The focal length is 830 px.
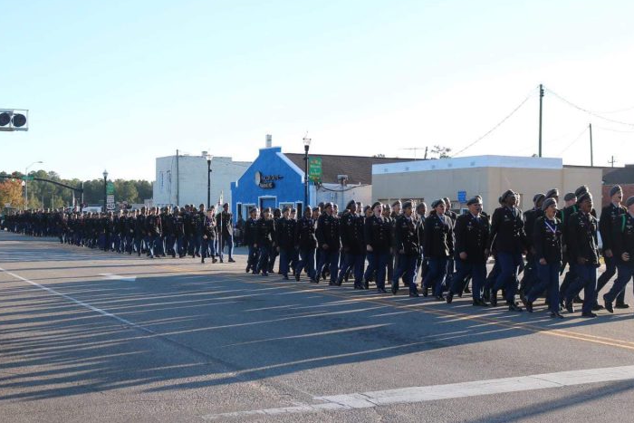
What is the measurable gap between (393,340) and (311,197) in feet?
123

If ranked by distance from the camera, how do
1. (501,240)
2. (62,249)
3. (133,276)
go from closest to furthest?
(501,240) < (133,276) < (62,249)

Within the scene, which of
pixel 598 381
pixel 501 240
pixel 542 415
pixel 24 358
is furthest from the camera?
pixel 501 240

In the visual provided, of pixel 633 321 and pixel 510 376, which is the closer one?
pixel 510 376

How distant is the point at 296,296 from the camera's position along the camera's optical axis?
16526mm

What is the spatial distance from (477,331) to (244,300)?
5556mm

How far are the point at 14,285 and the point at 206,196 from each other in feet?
179

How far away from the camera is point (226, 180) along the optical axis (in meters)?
74.3

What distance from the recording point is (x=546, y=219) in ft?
43.5

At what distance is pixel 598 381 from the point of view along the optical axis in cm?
814

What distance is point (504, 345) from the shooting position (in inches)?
406

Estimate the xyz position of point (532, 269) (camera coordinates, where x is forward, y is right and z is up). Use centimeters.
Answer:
(1490, 387, -104)

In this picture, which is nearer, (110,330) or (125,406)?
(125,406)

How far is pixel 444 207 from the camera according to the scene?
15.8 m

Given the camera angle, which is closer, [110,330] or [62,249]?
[110,330]

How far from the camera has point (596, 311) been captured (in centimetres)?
1410

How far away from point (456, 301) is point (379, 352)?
20.0 feet

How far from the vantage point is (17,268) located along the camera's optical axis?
26.0 meters

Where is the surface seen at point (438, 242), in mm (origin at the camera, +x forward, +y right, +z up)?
(15488, 2277, -576)

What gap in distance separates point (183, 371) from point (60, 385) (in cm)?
125

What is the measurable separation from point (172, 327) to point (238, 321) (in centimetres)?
110

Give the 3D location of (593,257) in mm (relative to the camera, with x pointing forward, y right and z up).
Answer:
(13220, 4421, -738)

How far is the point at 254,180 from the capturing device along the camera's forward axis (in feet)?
172
